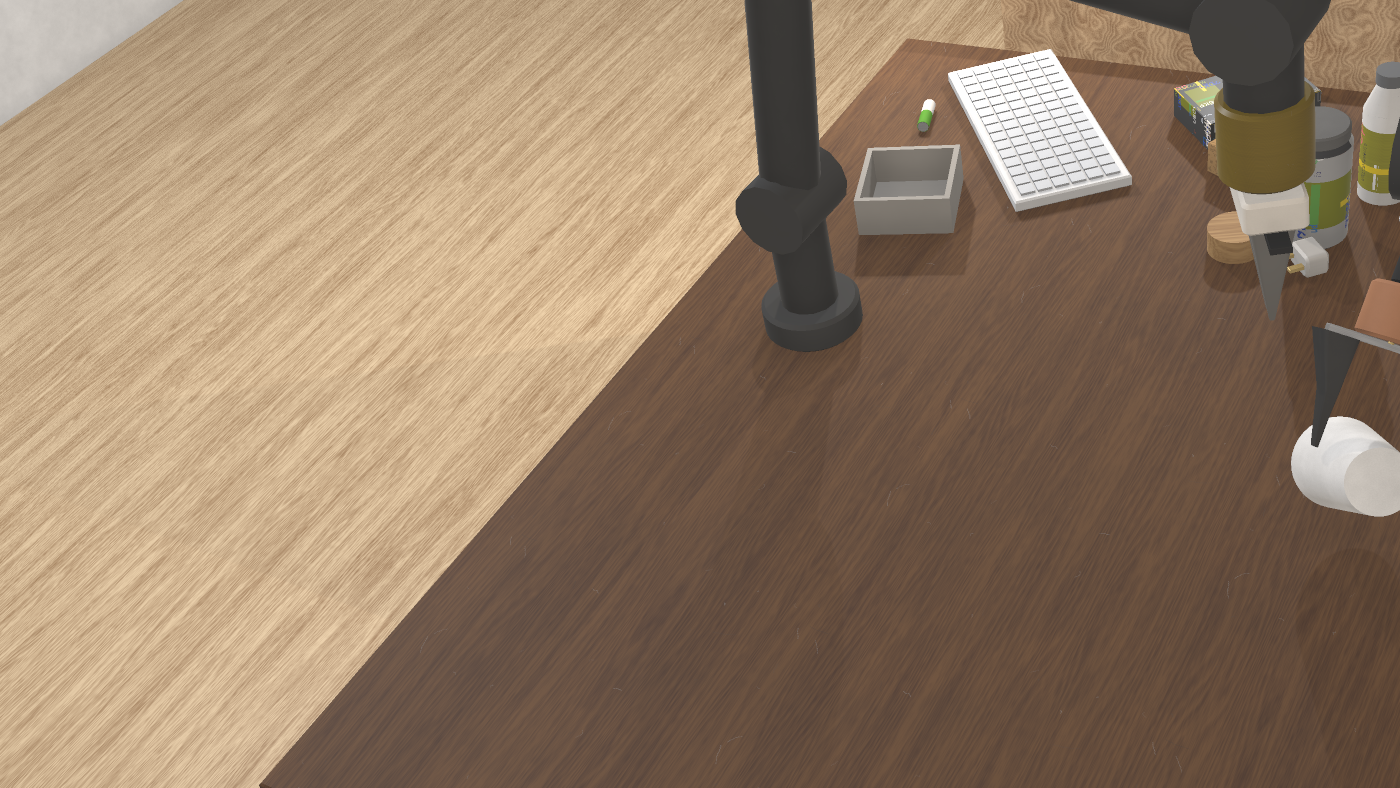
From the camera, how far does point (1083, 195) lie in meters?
1.848

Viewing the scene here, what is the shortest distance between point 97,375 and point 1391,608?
2399 millimetres

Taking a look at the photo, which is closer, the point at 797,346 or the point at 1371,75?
the point at 797,346

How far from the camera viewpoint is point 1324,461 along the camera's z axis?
4.455ft

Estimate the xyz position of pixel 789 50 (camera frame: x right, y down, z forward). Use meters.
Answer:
(0.080, -0.309, 1.520)

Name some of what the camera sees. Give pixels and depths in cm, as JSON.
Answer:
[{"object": "cup", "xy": [1348, 469], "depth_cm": 131.6}, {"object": "charger", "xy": [1308, 257], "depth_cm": 166.2}]

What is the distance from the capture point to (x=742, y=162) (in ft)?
10.564

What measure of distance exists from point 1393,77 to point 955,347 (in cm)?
50.0

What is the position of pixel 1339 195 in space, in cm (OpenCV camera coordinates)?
(62.8, -19.5, 166.1)

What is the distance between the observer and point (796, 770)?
1.340 metres

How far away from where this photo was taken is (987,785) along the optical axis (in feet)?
4.253

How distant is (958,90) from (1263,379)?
61.8 centimetres

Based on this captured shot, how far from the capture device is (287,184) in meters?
3.481

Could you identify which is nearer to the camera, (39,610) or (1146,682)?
(1146,682)

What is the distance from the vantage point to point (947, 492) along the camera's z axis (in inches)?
60.80

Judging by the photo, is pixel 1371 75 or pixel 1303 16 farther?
pixel 1371 75

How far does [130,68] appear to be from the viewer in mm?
4043

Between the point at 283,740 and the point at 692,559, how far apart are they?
3.338 feet
